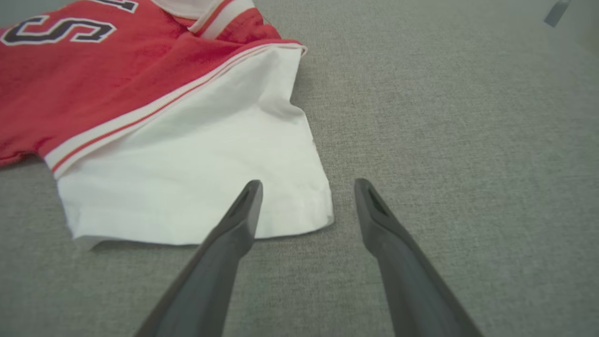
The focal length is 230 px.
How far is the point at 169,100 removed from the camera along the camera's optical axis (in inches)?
5.34

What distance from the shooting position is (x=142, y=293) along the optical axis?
9.9cm

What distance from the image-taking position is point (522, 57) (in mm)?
186

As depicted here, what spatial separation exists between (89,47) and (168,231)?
0.143 meters

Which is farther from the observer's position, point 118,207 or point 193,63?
point 193,63

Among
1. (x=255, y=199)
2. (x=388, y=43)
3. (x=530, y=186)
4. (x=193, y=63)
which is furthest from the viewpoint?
(x=388, y=43)

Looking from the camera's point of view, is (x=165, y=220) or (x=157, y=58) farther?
(x=157, y=58)

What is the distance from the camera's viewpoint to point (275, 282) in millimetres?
100

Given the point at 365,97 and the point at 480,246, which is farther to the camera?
the point at 365,97

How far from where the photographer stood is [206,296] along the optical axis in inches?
2.39

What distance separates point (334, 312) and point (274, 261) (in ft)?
0.106

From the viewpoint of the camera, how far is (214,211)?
0.374 feet

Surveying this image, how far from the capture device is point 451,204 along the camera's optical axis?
0.116 metres

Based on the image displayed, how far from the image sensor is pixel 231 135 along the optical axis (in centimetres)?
13.7

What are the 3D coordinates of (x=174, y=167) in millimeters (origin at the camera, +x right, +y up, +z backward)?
(-68, 0, -124)

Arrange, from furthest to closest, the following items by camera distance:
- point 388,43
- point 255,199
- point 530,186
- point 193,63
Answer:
point 388,43 > point 193,63 > point 530,186 > point 255,199

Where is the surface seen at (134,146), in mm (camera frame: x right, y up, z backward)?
(-92, 12, -126)

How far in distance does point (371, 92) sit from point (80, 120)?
0.183 meters

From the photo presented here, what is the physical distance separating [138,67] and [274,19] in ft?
0.433

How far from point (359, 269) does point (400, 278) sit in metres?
0.039

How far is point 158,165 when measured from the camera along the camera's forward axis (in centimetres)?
12.4

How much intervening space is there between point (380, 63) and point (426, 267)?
15.7 cm

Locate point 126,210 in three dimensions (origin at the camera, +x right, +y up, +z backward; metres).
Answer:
(-0.086, -0.021, -0.113)
